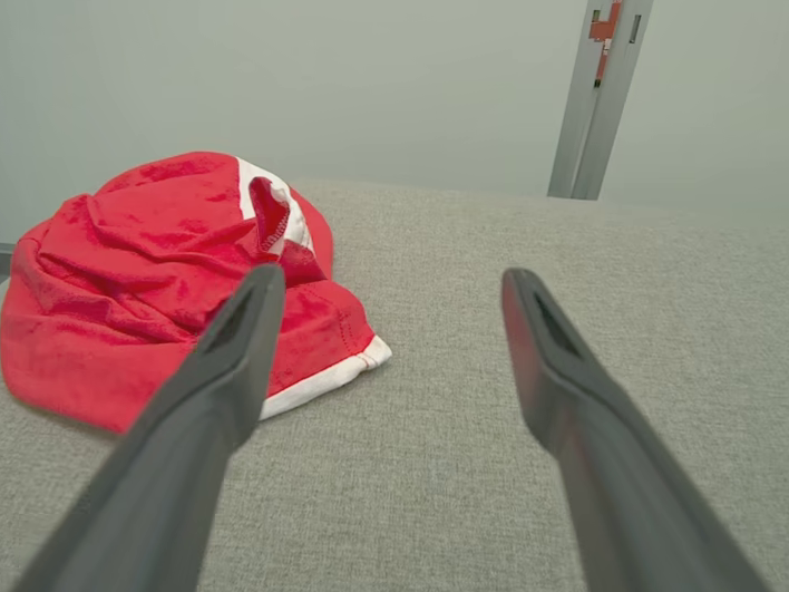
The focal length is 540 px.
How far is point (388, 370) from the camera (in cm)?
28.2
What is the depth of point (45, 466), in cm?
23.2
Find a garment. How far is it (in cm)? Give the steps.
Location: (135, 263)
Endpoints: (9, 386), (330, 232)
Apparent size = √((330 − 9)² + (386 − 232)²) = 356 px
Physical size ≈ 20.6 cm
Depth = focal length × physical size / apparent size = 540 × 20.6 / 356 = 31.2 cm
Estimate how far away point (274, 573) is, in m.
0.20
